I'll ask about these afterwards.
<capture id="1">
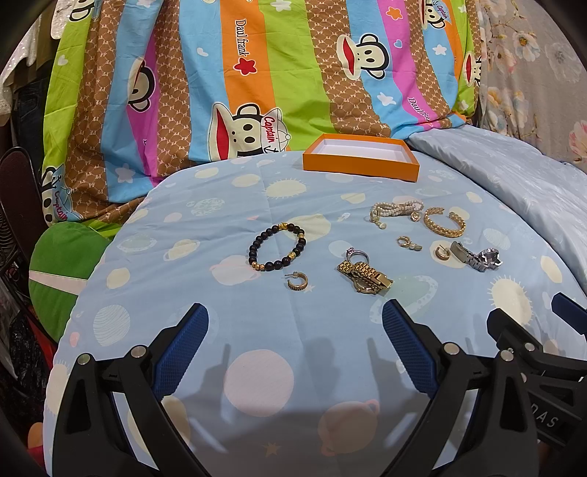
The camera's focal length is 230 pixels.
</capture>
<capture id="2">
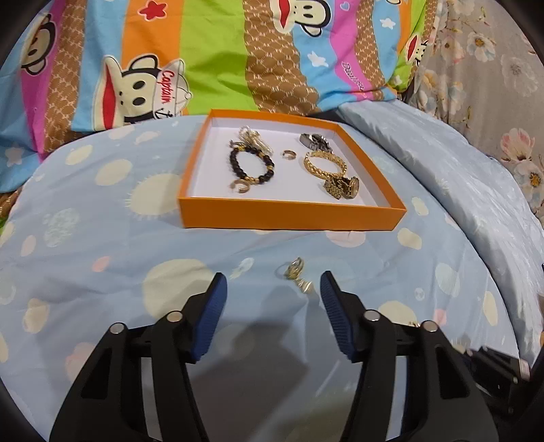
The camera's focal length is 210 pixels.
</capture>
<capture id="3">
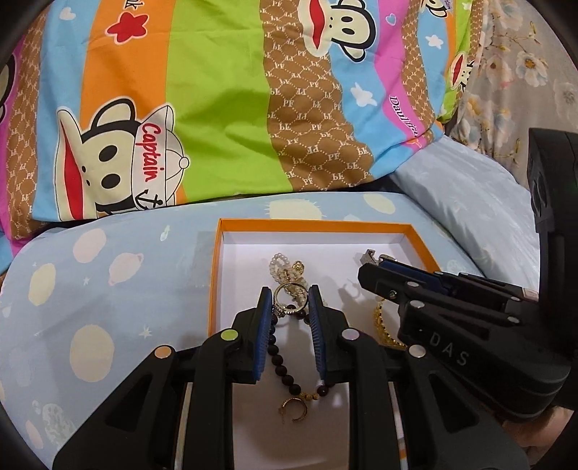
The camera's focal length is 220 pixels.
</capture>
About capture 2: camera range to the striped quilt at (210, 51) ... 12.5 inches
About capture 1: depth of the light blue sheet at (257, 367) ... 5.3 inches
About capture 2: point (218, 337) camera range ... 4.3 inches
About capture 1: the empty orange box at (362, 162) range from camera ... 14.0 inches
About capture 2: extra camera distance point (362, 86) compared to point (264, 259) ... 12.9 inches
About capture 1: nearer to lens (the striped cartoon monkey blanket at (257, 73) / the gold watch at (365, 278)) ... the gold watch
